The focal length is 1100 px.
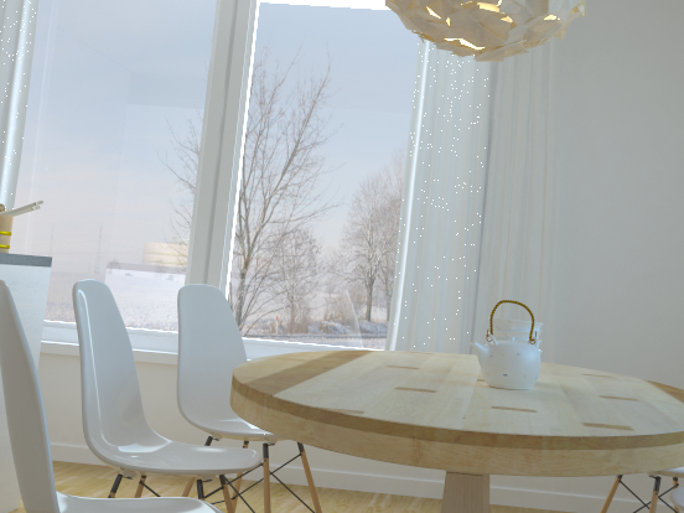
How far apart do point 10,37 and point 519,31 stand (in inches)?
138

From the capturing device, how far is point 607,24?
5166 mm

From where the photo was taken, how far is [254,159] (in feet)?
18.0

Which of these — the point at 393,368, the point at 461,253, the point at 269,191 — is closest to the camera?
the point at 393,368

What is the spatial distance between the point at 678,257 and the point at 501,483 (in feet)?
4.37

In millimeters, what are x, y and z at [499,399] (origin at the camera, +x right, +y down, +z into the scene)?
(341, 306, 2400)

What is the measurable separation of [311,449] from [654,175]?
6.78ft

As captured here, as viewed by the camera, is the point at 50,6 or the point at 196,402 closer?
the point at 196,402

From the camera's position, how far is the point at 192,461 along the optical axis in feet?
9.90

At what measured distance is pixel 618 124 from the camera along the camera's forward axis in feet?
16.9

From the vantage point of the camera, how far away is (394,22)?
5412 mm

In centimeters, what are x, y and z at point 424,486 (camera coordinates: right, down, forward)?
(39, 105, 522)

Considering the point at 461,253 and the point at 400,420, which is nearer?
the point at 400,420

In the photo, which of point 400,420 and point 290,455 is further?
point 290,455

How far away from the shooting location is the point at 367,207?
17.7 feet

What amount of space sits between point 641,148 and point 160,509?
347cm

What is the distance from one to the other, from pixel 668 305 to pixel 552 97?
1113 mm

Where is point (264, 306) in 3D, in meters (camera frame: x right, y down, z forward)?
(-0.37, 0.24, 5.46)

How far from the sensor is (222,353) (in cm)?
383

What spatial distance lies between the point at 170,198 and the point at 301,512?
1725mm

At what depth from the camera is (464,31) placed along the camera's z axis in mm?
2853

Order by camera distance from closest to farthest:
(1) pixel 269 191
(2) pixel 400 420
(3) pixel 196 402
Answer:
(2) pixel 400 420 < (3) pixel 196 402 < (1) pixel 269 191

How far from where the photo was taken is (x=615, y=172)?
16.9 feet
